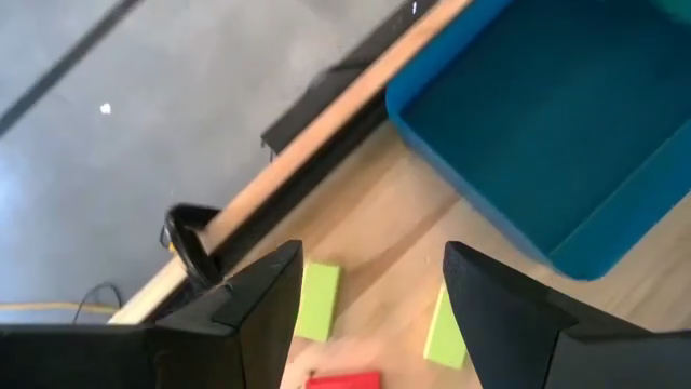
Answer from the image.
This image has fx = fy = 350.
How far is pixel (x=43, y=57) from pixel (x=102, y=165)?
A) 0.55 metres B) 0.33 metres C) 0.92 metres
A)
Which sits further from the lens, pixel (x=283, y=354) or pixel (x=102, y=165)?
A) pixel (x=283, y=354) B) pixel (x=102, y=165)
B)
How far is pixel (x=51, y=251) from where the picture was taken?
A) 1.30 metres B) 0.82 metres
A)
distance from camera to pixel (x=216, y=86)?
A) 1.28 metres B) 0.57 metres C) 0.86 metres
A)
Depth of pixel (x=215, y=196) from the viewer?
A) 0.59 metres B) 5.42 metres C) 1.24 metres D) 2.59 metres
C)
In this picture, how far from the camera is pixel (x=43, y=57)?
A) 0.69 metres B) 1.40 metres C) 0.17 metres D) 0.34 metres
B)
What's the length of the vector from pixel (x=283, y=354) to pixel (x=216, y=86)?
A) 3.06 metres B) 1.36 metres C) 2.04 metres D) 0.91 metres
B)
